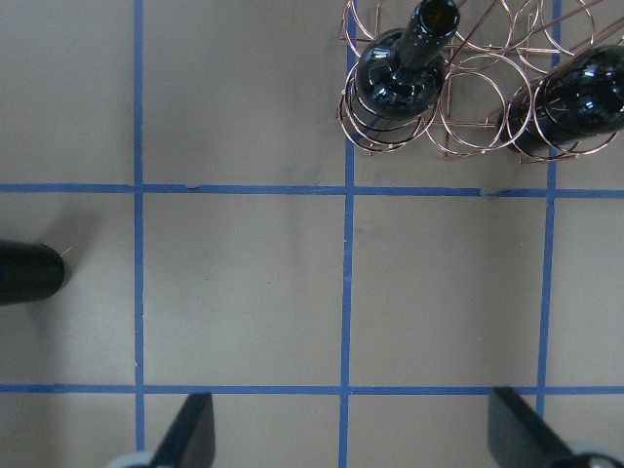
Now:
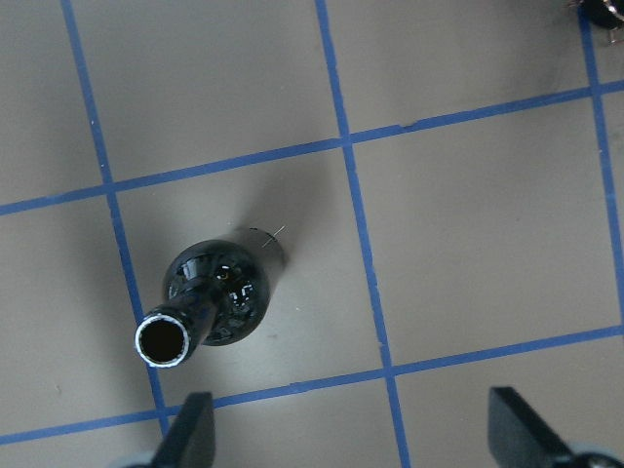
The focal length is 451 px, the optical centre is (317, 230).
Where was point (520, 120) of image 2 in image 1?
[284, 202]
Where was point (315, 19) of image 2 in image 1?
[130, 84]
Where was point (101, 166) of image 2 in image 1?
out of view
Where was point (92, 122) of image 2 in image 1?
out of view
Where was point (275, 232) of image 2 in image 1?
[61, 253]
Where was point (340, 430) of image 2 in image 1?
[89, 432]
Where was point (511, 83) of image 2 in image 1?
[282, 171]
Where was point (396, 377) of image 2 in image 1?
[145, 396]
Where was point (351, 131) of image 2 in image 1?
[144, 182]
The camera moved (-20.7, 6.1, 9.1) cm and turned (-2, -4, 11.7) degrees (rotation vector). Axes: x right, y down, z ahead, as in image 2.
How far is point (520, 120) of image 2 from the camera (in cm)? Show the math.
Match in image 1: (284, 202)
Lens distortion: small
With the camera's turn undone = (284, 202) rotated by (2, 4, -11.7) degrees = (309, 190)
Parallax in x = 309 − 520 = -211 px
Pixels from centre = 309 − 317 = -8 px
Depth = (focal length × move right − pixels from centre × move ahead) ÷ parallax = (451 × (-20.7) − (-8) × 9.1) ÷ (-211) = (-9335.7 − (-72.8)) ÷ (-211) = -9262.9 ÷ (-211) = 43.9 cm
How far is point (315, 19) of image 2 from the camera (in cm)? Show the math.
Match in image 1: (130, 84)
Lens distortion: small
With the camera's turn undone = (130, 84) rotated by (2, 4, -11.7) degrees = (137, 108)
Parallax in x = 137 − 315 = -178 px
Pixels from centre = 137 − 317 = -180 px
Depth = (focal length × move right − pixels from centre × move ahead) ÷ parallax = (451 × (-20.7) − (-180) × 9.1) ÷ (-178) = (-9335.7 − (-1638)) ÷ (-178) = -7697.7 ÷ (-178) = 43.2 cm
